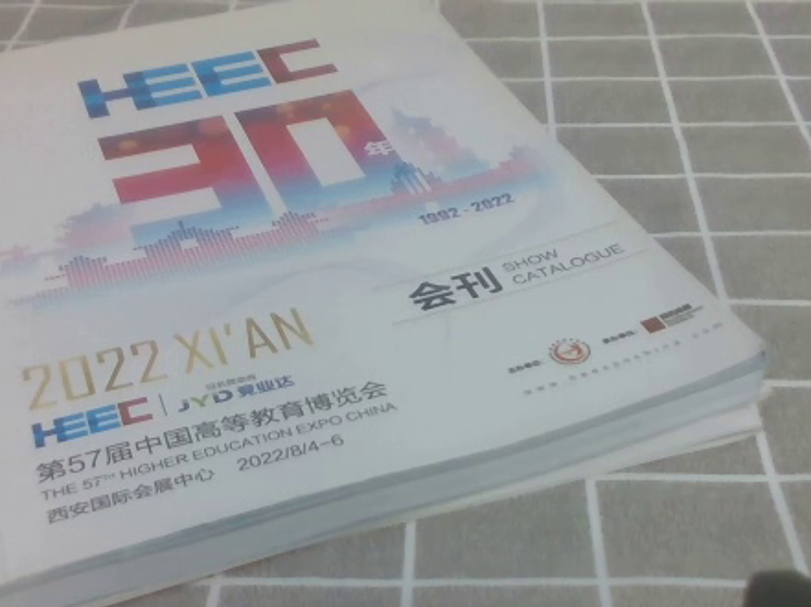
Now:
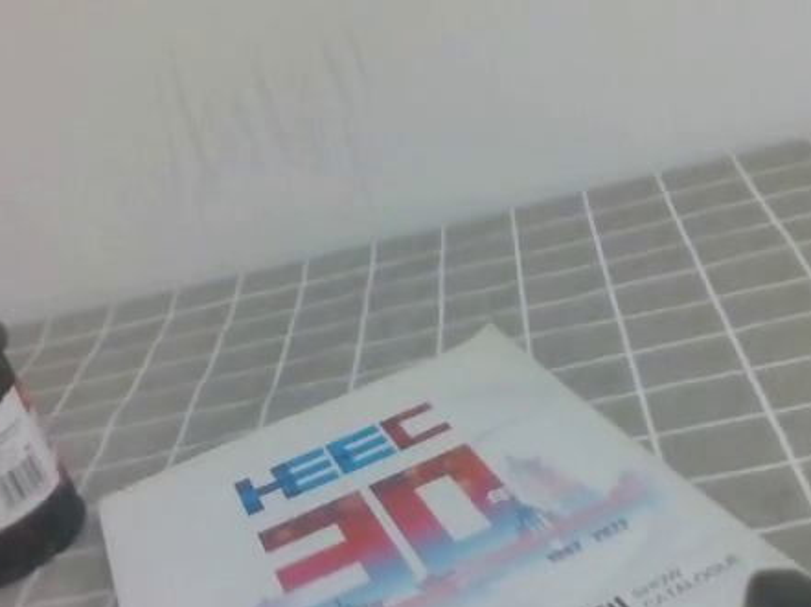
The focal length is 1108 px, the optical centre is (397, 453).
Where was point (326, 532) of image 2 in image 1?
[178, 151]
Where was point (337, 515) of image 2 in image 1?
[194, 137]
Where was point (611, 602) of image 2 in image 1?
[479, 271]
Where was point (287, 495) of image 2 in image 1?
[139, 106]
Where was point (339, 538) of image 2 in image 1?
[192, 159]
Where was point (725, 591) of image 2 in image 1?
[600, 278]
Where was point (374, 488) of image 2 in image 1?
[240, 116]
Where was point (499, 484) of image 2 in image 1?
[380, 137]
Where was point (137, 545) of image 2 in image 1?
out of view
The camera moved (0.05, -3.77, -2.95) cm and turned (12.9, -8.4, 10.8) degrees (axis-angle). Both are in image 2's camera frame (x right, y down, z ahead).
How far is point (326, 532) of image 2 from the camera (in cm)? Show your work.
Same point in image 1: (178, 151)
Lens distortion: small
With the camera's turn undone = (178, 151) rotated by (-12.9, 8.4, -10.8) degrees = (320, 439)
Shift in y = 439 - 532 = -93 px
Pixels from centre = 439 - 453 = -14 px
Depth = (focal length * move down - pixels from centre * move ahead) / shift = (1108 * (-3.77) - (-14) * (-2.95)) / (-93) = (-4177.16 - 41.3) / (-93) = -4218.46 / (-93) = 45.4 cm
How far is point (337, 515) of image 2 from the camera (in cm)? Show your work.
Same point in image 1: (194, 137)
Lens distortion: small
With the camera's turn undone = (194, 137) rotated by (-12.9, 8.4, -10.8) degrees = (333, 423)
Shift in y = 423 - 515 = -92 px
Pixels from centre = 423 - 453 = -30 px
Depth = (focal length * move down - pixels from centre * move ahead) / shift = (1108 * (-3.77) - (-30) * (-2.95)) / (-92) = (-4177.16 - 88.5) / (-92) = -4265.66 / (-92) = 46.4 cm
